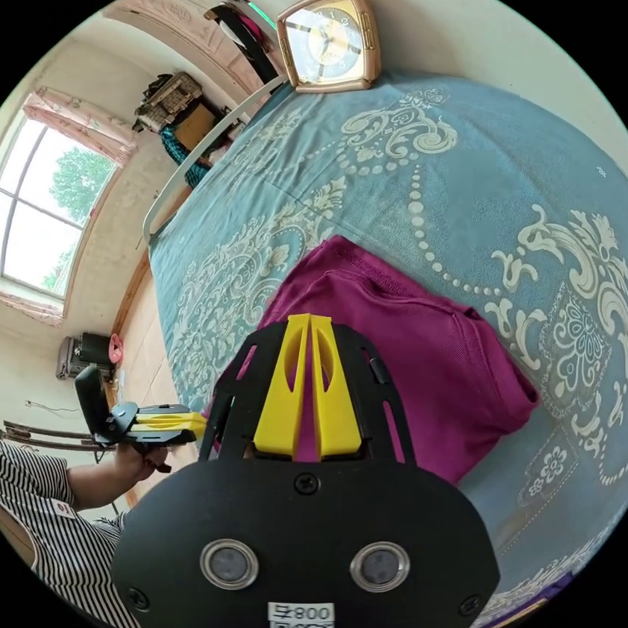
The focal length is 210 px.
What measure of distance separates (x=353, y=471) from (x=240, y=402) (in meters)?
0.045

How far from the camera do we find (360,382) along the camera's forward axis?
0.079 metres

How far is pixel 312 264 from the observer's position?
0.791ft

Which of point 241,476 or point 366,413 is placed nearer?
point 241,476

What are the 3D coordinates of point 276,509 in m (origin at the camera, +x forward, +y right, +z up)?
(0.036, -0.009, -0.046)

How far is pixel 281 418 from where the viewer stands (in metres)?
0.065

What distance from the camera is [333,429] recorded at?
0.207 feet

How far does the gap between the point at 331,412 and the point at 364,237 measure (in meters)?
0.209

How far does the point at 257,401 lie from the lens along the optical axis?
7.0cm

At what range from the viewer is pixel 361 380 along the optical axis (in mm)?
80

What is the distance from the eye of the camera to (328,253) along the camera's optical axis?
0.766ft

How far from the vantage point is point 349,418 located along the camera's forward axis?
6.7 cm

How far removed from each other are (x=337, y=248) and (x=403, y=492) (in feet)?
0.738

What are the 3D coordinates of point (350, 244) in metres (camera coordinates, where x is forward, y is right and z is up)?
(0.225, 0.041, 0.078)

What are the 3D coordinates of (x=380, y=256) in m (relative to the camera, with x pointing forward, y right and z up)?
(0.213, 0.071, 0.062)

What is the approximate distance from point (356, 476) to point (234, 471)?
0.107ft

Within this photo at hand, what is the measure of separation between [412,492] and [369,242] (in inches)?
8.96

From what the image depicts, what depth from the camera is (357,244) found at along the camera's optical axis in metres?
0.231
